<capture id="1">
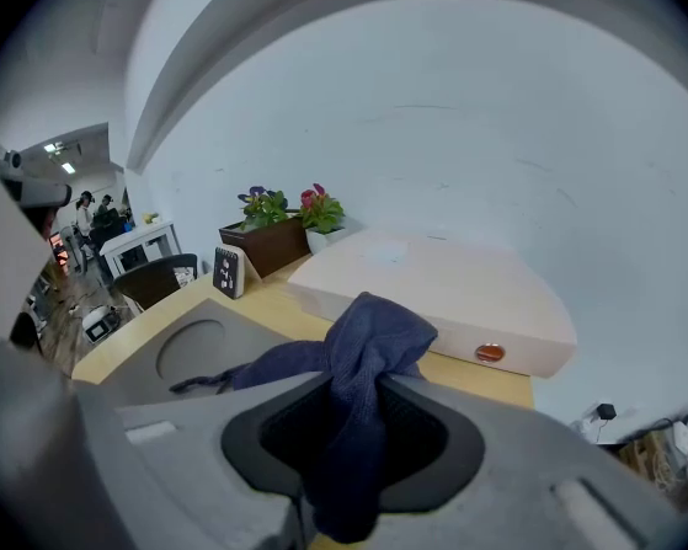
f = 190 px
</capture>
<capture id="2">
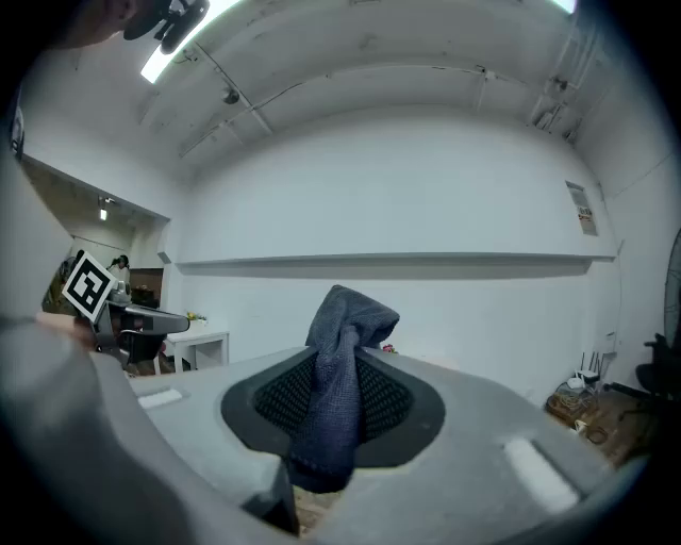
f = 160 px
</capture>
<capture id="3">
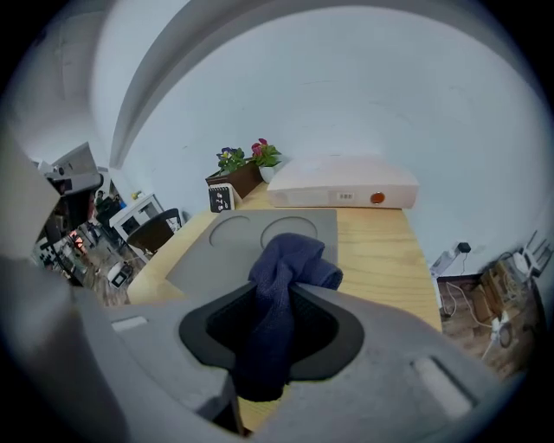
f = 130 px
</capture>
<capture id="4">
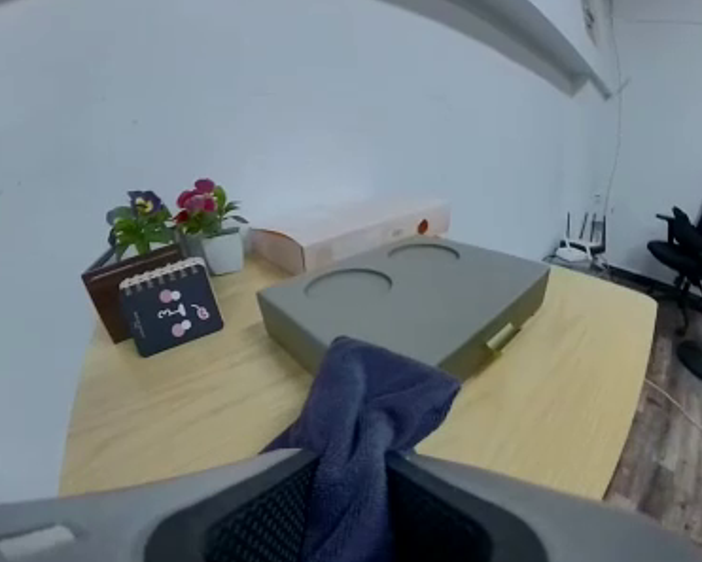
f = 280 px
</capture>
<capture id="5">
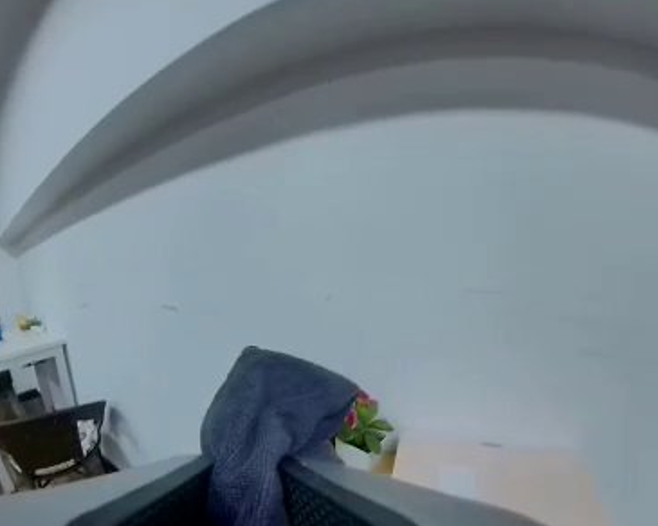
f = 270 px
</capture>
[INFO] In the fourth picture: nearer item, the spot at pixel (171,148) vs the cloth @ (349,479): The cloth @ (349,479).
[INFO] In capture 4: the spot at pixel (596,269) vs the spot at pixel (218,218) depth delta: 96.2 centimetres.
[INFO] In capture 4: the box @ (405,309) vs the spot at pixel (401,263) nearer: The box @ (405,309).
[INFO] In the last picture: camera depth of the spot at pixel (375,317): 47.3 centimetres.
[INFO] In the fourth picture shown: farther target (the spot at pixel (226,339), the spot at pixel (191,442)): The spot at pixel (226,339).
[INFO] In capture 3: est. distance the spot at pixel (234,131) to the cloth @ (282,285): 58.9 centimetres.
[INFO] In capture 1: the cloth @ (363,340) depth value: 10.6 centimetres.
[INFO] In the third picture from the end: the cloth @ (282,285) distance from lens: 9.7 centimetres.
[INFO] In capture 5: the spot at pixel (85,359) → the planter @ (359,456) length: 126.1 centimetres.
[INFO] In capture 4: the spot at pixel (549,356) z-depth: 20.9 centimetres.
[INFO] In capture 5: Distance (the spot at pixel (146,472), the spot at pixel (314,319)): 45.5 centimetres.
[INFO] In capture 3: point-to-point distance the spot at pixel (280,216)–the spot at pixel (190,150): 73.5 centimetres.
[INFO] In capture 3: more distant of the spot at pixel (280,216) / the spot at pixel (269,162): The spot at pixel (269,162).
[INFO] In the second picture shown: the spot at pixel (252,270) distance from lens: 144.7 centimetres.
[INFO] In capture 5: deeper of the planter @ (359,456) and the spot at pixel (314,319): The spot at pixel (314,319).
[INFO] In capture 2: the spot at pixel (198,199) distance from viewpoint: 181.1 centimetres.
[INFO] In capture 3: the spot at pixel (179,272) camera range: 16.8 centimetres.
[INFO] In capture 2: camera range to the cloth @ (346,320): 11.0 centimetres.
